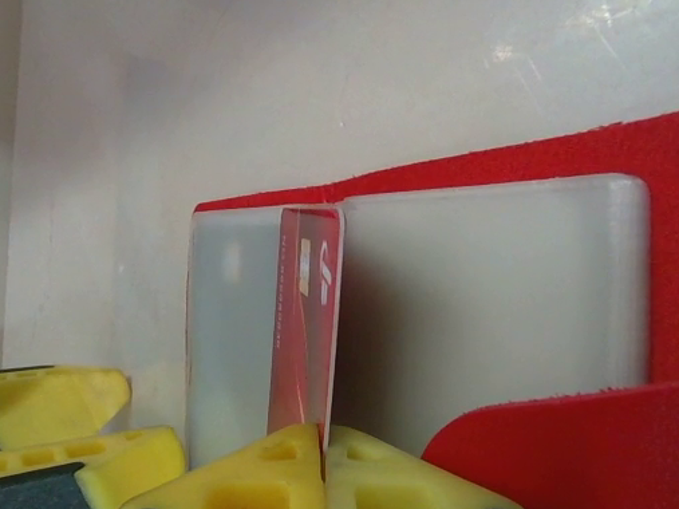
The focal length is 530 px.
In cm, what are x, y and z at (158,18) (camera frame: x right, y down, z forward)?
(-8.3, -10.8, 23.8)

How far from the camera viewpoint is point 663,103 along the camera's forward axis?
0.255 feet

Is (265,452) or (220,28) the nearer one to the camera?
(265,452)

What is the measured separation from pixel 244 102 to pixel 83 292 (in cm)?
19.4

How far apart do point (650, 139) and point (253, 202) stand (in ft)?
0.364

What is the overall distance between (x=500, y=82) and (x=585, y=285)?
0.043m

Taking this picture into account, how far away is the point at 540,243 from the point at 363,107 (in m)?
0.061

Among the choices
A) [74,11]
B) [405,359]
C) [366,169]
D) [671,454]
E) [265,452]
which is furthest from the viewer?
[74,11]

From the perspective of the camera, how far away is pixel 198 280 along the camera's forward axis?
0.163 metres

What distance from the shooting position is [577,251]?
78mm

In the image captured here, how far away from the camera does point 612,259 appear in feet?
0.243

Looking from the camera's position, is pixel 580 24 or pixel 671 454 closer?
pixel 671 454

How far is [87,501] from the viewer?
0.406 ft

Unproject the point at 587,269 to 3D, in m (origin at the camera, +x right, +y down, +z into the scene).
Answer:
(0.036, 0.002, 0.077)

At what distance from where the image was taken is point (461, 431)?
0.260ft

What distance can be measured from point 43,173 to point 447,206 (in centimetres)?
42.3

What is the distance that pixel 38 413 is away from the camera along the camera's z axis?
0.701 ft

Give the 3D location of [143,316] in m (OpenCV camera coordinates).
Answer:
(-0.086, 0.027, 0.226)

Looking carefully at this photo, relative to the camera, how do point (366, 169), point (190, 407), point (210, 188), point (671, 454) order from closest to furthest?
1. point (671, 454)
2. point (366, 169)
3. point (190, 407)
4. point (210, 188)

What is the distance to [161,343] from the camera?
210mm

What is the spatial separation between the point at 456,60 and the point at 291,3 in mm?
70

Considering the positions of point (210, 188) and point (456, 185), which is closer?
point (456, 185)

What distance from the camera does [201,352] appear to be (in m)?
0.159
